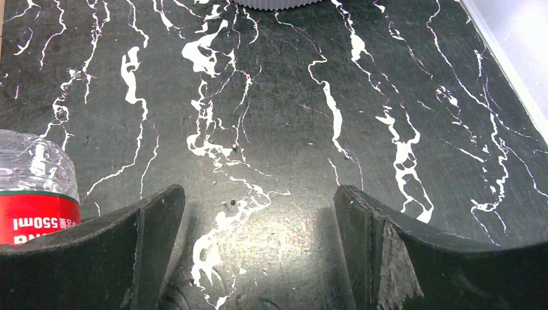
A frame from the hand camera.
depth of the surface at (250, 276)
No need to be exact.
Approx. 16 cm
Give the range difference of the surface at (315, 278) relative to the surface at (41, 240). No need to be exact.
Approx. 8 cm
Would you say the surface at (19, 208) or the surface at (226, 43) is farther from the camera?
The surface at (226, 43)
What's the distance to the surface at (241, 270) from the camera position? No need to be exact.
Approx. 16 cm
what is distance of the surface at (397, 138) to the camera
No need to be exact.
Approx. 20 cm
